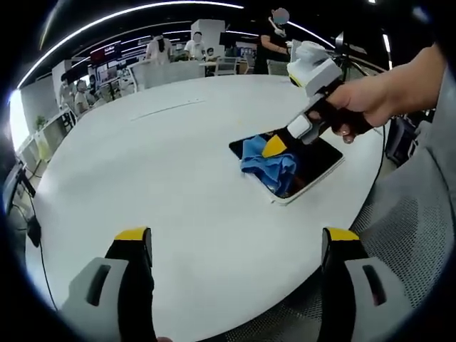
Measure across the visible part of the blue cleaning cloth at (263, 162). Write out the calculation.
True span ≈ 9.5 cm
Endpoints: (243, 151), (292, 178)
Apparent span = √((292 − 243)² + (178 − 151)²) = 56 px
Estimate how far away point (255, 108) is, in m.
0.511
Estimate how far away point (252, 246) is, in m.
0.170
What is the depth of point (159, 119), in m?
0.470
